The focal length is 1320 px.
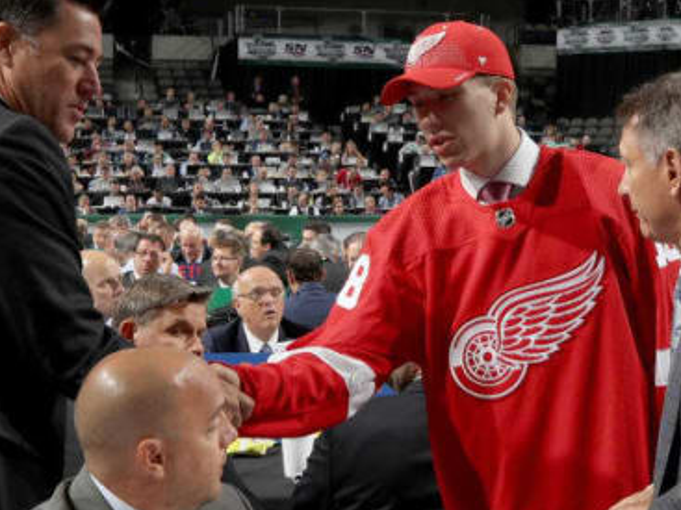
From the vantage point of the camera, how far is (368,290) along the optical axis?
2703 mm

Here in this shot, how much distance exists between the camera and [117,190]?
21995 mm

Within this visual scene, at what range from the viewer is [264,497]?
443 cm

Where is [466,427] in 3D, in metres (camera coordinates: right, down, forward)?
(0.25, 0.34, 2.61)

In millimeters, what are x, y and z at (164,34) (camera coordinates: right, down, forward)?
(-4196, -5259, 31333)

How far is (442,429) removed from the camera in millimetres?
2665

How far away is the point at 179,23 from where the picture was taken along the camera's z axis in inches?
1239

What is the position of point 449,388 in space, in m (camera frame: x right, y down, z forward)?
(0.22, 0.27, 2.65)

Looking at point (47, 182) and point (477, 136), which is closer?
point (47, 182)

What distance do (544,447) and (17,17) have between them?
4.15ft

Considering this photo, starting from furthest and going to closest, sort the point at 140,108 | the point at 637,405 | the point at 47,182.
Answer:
the point at 140,108
the point at 637,405
the point at 47,182

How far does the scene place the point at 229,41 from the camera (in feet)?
97.9

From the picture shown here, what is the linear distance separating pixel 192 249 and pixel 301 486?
777cm

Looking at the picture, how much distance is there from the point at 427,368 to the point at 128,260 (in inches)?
334

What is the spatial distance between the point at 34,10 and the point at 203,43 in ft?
96.5

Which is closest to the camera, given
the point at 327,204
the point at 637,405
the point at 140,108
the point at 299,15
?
the point at 637,405

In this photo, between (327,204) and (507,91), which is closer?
(507,91)

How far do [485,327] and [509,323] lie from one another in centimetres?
5

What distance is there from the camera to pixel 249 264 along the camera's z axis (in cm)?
988

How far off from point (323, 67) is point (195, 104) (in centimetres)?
373

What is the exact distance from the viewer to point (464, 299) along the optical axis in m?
2.63

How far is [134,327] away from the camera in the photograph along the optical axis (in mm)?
4211

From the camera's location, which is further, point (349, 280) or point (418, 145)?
point (418, 145)
